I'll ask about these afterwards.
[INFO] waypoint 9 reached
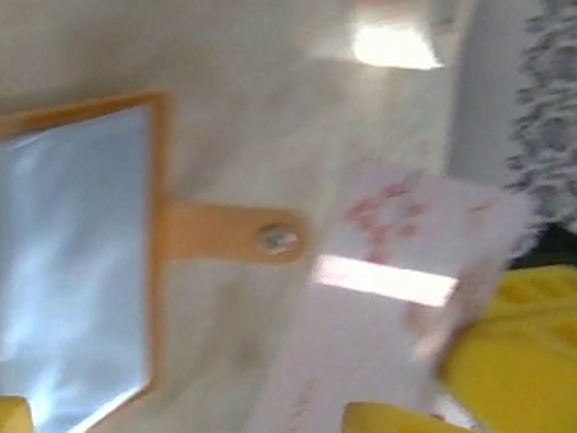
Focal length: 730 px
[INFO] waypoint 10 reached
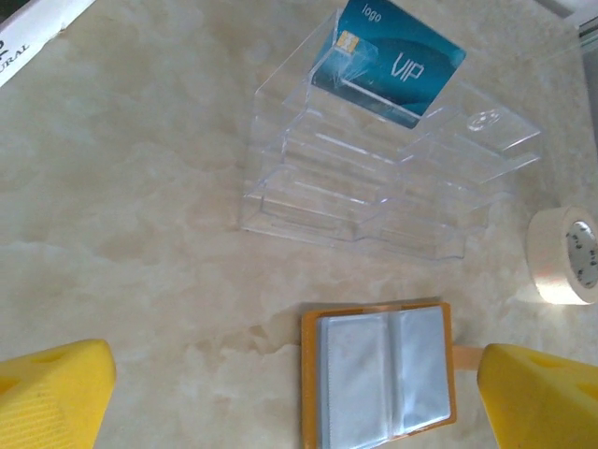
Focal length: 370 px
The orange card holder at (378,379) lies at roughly 278 mm from the camera.
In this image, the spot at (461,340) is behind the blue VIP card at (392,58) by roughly 139 mm.
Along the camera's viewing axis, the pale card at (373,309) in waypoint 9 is 162 mm out.
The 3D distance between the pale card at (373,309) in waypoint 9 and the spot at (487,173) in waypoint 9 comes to 542 mm.
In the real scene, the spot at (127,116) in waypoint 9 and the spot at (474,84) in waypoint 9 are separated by 510 mm, point to point.
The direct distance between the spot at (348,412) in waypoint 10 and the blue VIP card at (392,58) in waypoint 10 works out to 233 mm.
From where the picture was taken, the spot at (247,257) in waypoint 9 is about 252 mm away.
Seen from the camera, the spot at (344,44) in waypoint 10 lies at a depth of 197 mm.
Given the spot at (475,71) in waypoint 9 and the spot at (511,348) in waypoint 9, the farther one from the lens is the spot at (475,71) in waypoint 9.
